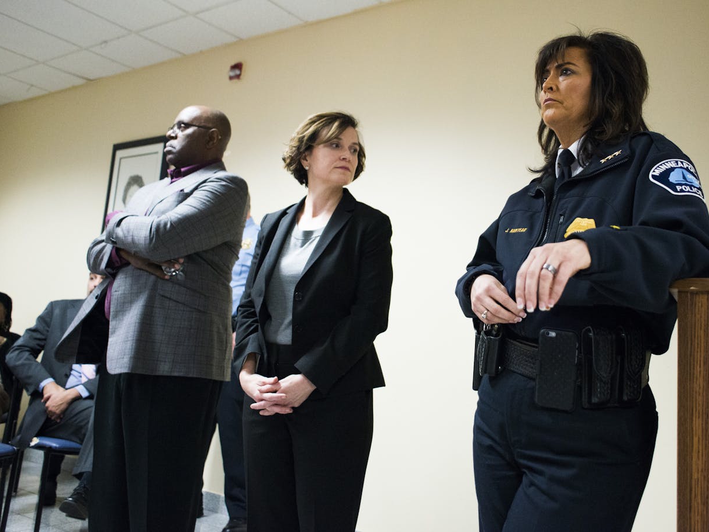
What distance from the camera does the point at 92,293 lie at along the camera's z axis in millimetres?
2047

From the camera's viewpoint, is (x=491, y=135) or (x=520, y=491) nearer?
(x=520, y=491)

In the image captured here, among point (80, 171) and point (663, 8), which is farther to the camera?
point (80, 171)

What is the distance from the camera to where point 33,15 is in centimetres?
441

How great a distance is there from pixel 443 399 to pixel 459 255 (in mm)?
725

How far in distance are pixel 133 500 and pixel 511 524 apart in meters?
1.15

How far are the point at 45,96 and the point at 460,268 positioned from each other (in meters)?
4.55

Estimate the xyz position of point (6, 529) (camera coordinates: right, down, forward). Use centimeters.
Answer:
(-164, 125, 309)

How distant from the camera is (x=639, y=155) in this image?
113cm

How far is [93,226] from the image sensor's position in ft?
17.0

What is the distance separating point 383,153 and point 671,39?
5.05 feet

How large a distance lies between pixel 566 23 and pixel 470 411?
1934mm

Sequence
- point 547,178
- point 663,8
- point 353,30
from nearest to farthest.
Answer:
point 547,178 → point 663,8 → point 353,30

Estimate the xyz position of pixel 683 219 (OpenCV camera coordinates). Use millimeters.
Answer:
(524, -74, 1000)

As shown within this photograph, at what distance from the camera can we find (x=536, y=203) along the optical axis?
1302 mm

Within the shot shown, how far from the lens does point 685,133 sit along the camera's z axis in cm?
270

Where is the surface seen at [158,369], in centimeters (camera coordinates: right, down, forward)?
(-55, 29, 182)

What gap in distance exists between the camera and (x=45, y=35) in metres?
4.70

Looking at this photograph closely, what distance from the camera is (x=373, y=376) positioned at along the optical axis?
1781 millimetres

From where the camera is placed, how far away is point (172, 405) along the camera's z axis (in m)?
1.86

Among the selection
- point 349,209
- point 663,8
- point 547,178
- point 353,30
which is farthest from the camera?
point 353,30

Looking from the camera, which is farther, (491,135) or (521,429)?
(491,135)

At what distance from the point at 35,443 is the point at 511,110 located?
112 inches
